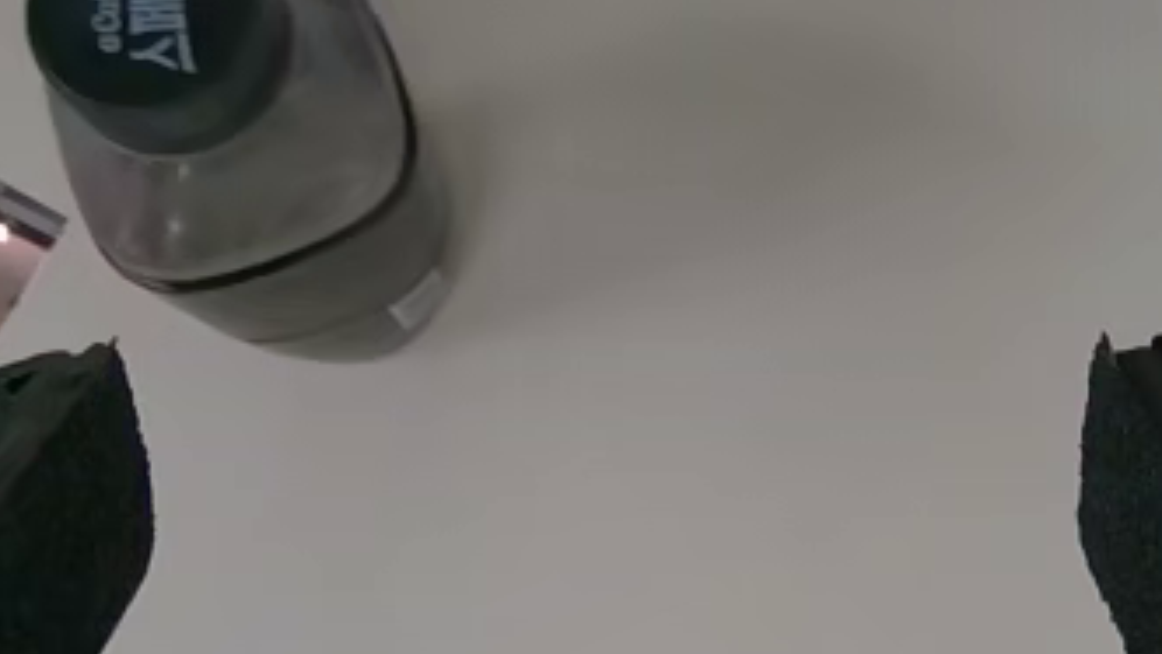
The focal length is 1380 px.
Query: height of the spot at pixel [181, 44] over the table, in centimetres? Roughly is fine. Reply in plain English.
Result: Measured up from the table, the spot at pixel [181, 44] is at 16cm.
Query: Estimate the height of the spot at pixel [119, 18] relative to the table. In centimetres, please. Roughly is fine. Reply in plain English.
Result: Relative to the table, the height of the spot at pixel [119, 18] is 16cm.
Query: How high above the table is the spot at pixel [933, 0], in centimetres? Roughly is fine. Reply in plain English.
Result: Measured up from the table, the spot at pixel [933, 0] is at 0cm.
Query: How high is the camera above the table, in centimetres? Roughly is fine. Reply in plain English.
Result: The camera is 37cm above the table.
